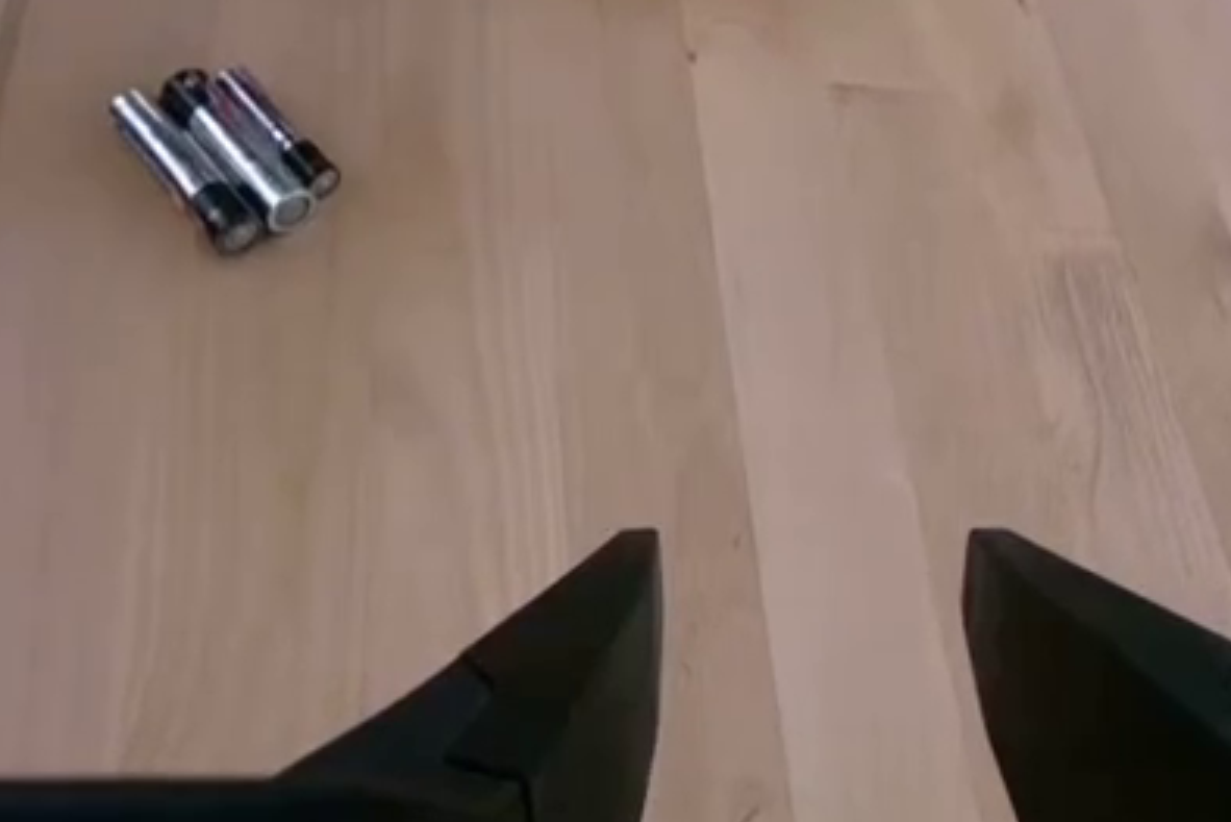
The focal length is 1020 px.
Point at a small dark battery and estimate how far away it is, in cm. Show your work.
Location: (207, 195)
Endpoints: (123, 94), (248, 246)
Span in pixels = sqrt((248 - 123)**2 + (246 - 94)**2) = 197 px
True span ~ 5.2 cm
Depth = focal length * true span / span in pixels = 1020 * 5.2 / 197 = 26.9 cm
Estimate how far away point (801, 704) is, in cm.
24.4
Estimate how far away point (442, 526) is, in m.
0.24
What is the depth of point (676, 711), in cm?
23.6
